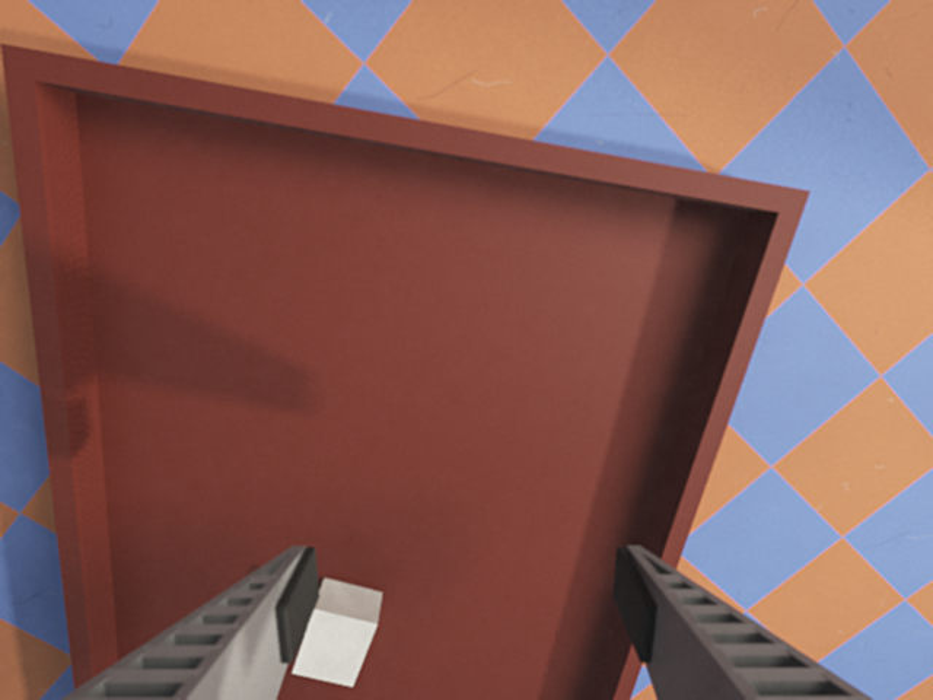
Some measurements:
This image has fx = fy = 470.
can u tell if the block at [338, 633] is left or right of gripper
The block at [338, 633]? left.
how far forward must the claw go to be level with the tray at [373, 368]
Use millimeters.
Around 37 mm forward.
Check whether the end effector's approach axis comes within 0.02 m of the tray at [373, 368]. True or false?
False.
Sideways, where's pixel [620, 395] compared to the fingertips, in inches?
Best guess: 1.7 in right.
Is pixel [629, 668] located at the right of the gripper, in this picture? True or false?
True.
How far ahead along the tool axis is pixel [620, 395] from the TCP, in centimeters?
Close to 4.1 cm.
